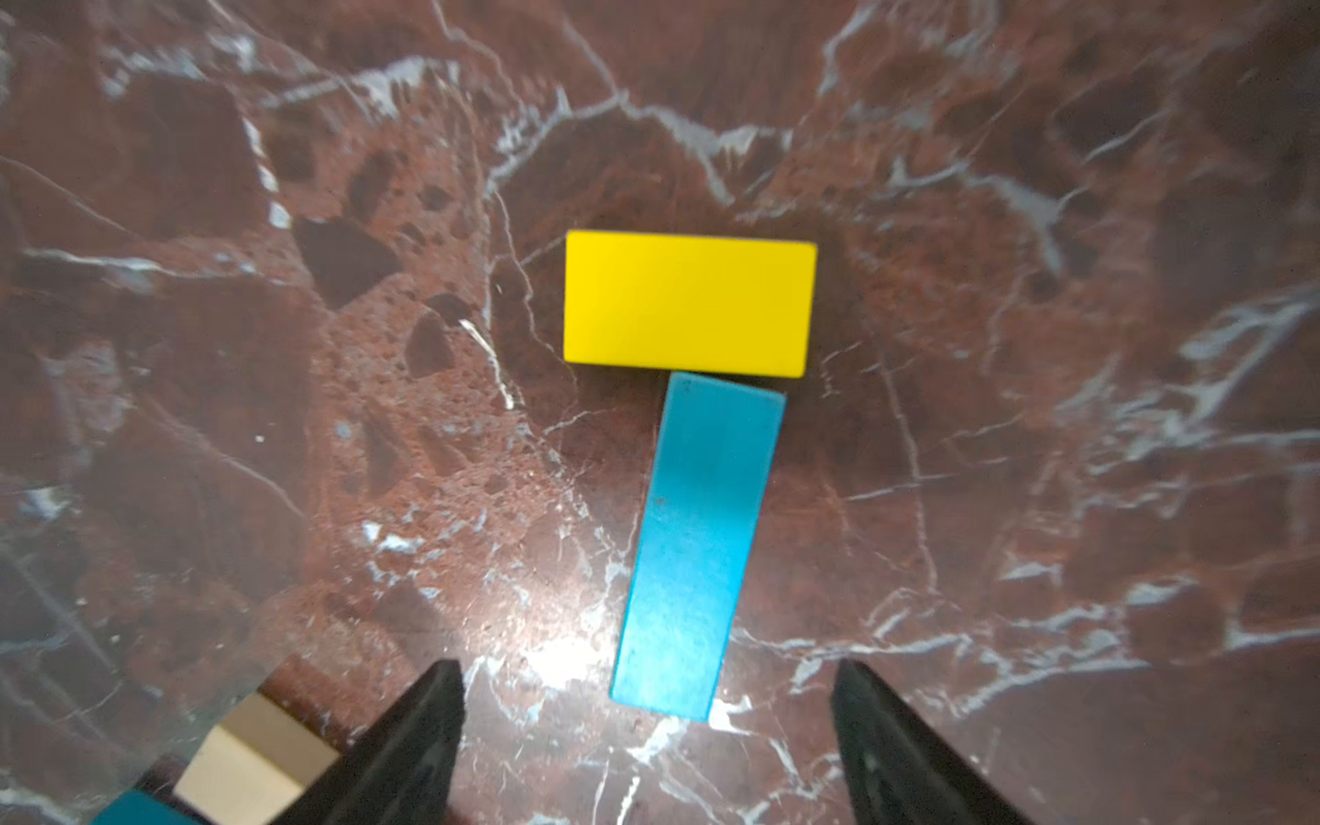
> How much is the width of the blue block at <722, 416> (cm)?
2.9
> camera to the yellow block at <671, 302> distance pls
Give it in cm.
11.3
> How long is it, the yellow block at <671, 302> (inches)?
2.4
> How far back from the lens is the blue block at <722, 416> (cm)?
11.7
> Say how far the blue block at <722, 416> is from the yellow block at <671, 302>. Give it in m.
0.030
